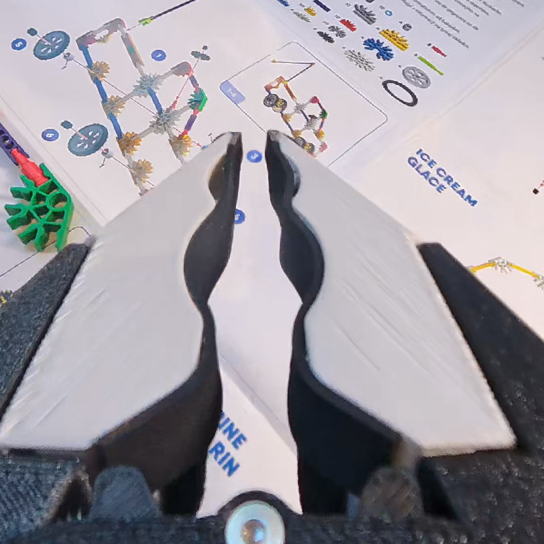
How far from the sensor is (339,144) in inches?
9.21

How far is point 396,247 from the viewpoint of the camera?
96mm

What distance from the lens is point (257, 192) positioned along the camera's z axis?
0.218 meters

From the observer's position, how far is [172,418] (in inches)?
2.80

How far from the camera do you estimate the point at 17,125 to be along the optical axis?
0.214m

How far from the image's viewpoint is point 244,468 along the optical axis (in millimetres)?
178
